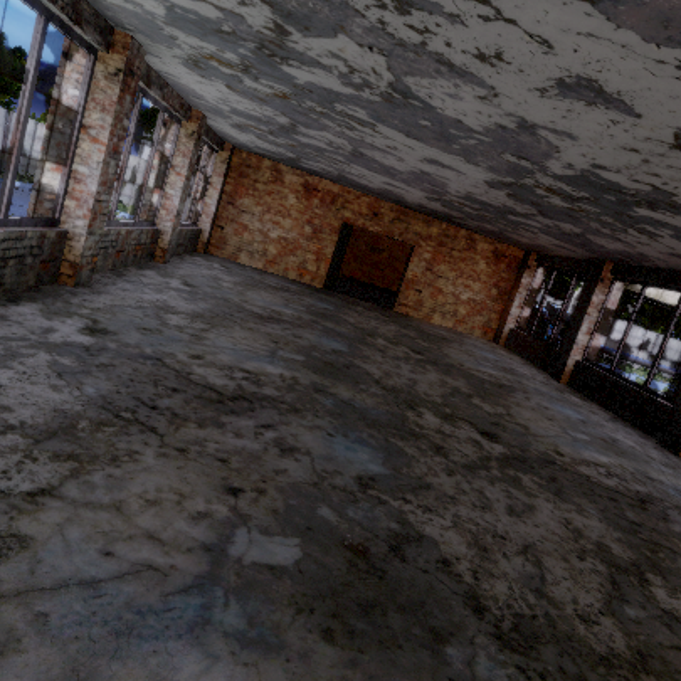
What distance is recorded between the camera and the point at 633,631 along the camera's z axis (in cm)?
309

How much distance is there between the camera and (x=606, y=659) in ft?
9.06

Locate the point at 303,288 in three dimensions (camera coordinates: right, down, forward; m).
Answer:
(-0.96, -1.49, 15.61)

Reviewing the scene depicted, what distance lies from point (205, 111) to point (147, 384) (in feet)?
26.5

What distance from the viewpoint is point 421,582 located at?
302 centimetres

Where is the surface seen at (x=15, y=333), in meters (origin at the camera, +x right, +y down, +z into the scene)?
(-2.82, -0.06, 5.14)

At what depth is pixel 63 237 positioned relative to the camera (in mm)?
7227

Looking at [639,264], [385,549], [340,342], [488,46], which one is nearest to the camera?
[385,549]

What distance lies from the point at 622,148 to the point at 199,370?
4491mm

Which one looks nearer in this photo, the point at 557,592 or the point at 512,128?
the point at 557,592

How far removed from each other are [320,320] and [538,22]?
829 cm

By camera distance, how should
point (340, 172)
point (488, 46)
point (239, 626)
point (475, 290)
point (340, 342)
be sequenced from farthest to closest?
point (475, 290)
point (340, 172)
point (340, 342)
point (488, 46)
point (239, 626)

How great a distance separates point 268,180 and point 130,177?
2759 cm

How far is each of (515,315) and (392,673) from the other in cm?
1601

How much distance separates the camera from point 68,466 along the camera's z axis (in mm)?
3247

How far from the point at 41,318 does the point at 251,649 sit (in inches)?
182

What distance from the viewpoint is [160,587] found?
2.48 m

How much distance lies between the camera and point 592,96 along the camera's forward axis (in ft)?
12.0

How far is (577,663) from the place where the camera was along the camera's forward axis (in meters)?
2.68

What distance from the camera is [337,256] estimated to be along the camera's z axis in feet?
58.0

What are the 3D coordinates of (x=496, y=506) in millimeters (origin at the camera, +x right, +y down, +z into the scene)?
(1323, 1390, 4359)

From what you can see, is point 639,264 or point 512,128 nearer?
point 512,128

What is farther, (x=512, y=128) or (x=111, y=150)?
(x=111, y=150)
